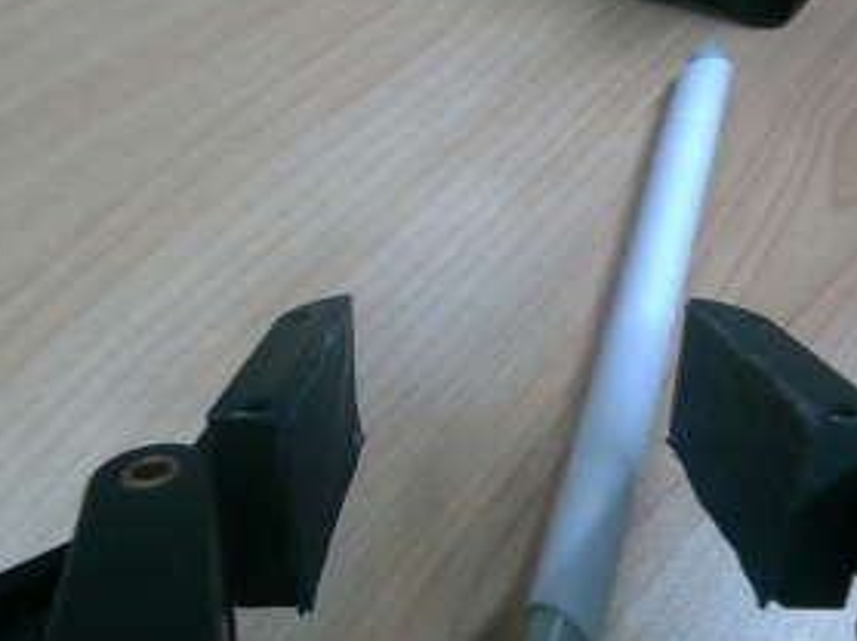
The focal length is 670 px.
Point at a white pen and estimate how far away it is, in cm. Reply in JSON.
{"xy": [611, 439], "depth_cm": 12.1}
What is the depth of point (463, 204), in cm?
15.4
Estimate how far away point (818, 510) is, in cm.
7.0
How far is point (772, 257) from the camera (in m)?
0.149
